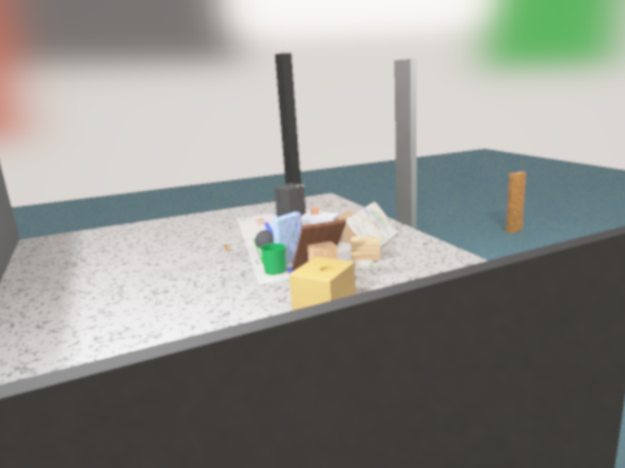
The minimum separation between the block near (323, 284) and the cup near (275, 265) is 11.4 cm.
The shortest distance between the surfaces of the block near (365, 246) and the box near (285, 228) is 9.8 cm.
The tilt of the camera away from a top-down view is 73 degrees.
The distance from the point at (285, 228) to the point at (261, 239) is 9.6 cm.
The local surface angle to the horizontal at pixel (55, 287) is 0 degrees.
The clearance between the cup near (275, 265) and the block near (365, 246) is 12.2 cm.
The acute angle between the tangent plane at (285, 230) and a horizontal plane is 90 degrees.
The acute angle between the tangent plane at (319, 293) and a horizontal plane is 90 degrees.
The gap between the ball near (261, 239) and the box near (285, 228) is 5.9 cm.
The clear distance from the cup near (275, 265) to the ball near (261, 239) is 8.5 cm.
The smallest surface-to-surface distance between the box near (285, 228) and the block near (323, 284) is 15.4 cm.
